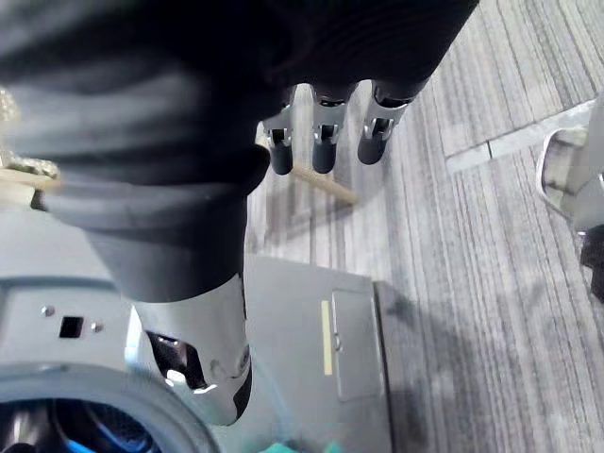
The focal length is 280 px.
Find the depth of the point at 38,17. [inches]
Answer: I'd estimate 1.4 inches.
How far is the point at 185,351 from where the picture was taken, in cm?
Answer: Estimated at 8.7 centimetres.
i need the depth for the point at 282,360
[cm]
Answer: Roughly 37.2 centimetres from the viewpoint.
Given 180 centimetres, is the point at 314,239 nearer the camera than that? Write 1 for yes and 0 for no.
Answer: 1
